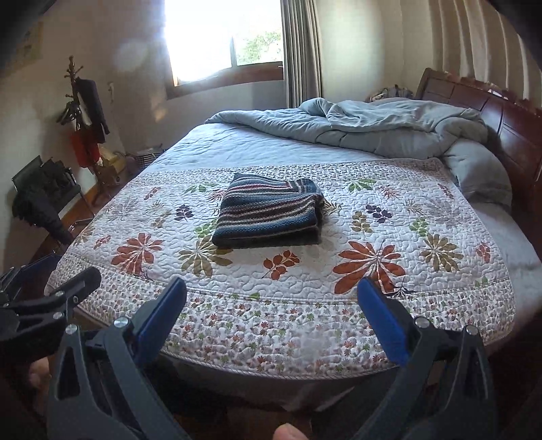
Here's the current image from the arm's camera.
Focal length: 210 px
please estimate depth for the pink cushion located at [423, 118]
I'd need a view that shows the pink cushion, and this one doesn't.
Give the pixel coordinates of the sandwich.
I don't see the sandwich anywhere in the frame.
